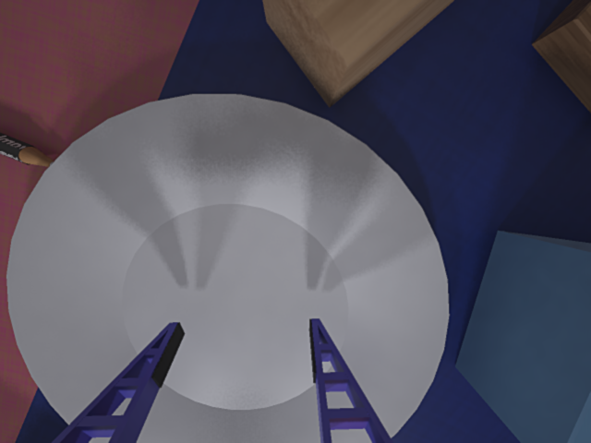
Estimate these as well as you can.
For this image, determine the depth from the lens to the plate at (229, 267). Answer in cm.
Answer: Approximately 11.8 cm.
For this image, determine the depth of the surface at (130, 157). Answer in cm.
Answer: Approximately 9.9 cm.
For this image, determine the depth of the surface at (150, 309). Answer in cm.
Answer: Approximately 12.3 cm.
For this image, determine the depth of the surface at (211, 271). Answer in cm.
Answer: Approximately 11.9 cm.
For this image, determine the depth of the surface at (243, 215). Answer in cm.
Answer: Approximately 11.3 cm.
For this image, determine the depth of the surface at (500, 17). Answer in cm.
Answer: Approximately 10.0 cm.
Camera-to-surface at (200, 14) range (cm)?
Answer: The surface at (200, 14) sits about 10.0 cm away.
